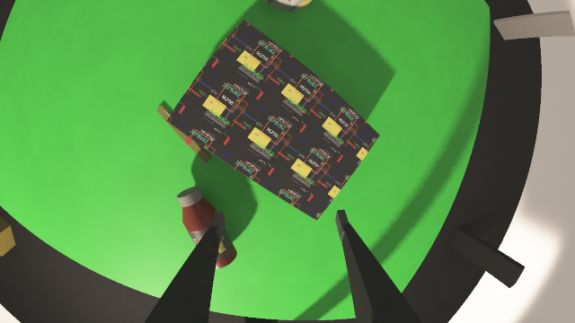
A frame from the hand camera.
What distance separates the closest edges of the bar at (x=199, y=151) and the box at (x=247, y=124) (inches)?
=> 0.2
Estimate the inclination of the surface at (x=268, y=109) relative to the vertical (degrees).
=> 90
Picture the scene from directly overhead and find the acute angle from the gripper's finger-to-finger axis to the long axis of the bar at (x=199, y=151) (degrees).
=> 50
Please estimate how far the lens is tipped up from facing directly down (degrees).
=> 18
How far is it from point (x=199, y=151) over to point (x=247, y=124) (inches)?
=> 3.3
